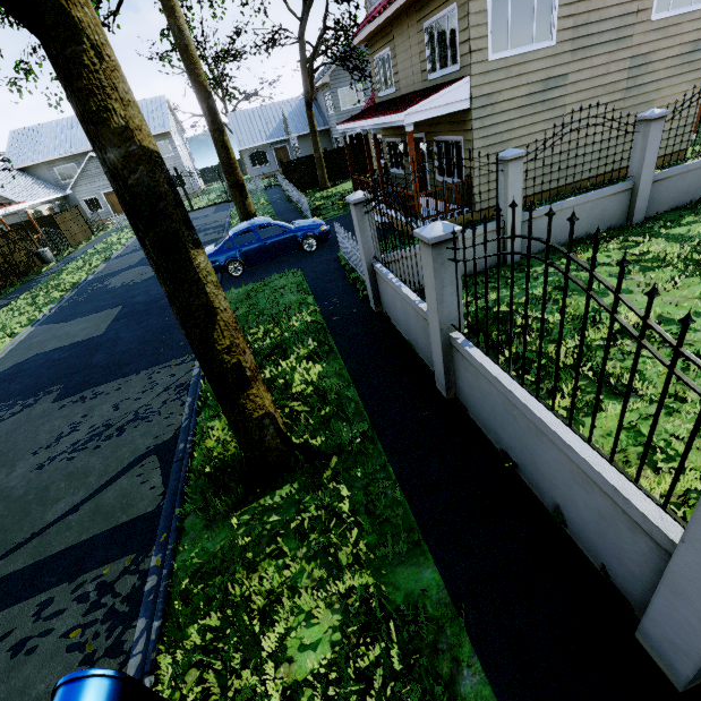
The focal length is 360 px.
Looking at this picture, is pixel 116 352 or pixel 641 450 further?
pixel 116 352

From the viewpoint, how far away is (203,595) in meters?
3.89

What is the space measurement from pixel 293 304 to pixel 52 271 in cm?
1979

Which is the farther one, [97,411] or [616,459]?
[97,411]

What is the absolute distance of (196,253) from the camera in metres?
3.58

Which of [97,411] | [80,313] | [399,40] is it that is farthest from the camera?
[80,313]

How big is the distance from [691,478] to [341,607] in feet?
11.8

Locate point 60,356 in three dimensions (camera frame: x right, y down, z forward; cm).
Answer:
(-821, 15, 1032)

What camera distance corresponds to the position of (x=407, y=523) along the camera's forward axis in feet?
12.9

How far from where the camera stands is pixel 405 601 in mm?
3344

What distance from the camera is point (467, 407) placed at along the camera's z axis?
5009mm

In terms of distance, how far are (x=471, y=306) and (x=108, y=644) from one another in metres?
7.20

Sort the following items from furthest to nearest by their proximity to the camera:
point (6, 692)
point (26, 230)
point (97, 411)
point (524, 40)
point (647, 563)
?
1. point (26, 230)
2. point (524, 40)
3. point (97, 411)
4. point (6, 692)
5. point (647, 563)

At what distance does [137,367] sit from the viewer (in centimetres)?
870

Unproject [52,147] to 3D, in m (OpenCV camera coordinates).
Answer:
(-28.48, -19.42, 34.65)

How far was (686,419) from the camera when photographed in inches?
162

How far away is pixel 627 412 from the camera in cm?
435

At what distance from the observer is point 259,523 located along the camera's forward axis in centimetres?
441

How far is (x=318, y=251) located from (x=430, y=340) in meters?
8.73

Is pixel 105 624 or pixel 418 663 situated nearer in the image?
pixel 418 663

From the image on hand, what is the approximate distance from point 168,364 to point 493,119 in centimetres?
1088

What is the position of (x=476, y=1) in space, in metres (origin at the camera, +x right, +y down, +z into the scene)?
(3.07, -8.52, 8.72)

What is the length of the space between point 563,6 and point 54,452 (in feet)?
50.8
